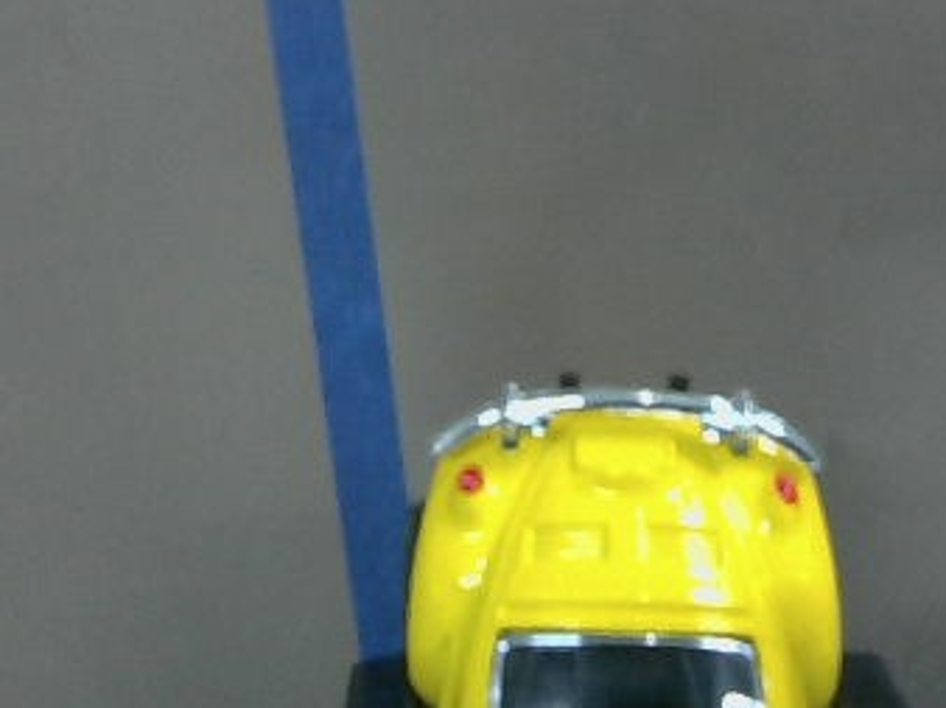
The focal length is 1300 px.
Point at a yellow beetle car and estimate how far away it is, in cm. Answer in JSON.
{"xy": [622, 583], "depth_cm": 13.3}
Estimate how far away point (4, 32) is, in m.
0.174
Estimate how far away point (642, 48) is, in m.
0.174
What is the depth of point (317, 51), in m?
0.174
